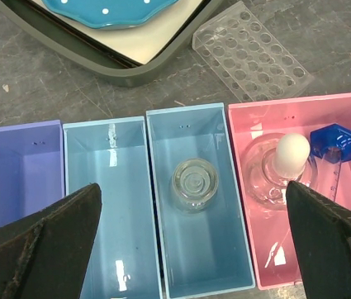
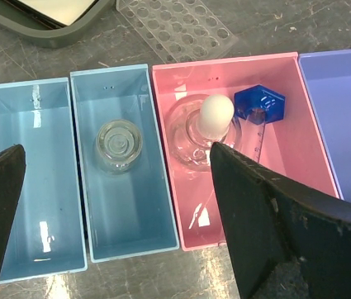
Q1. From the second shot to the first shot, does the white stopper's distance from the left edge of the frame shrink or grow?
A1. Grow

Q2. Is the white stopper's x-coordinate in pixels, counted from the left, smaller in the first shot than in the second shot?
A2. No

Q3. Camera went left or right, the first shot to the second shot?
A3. Right

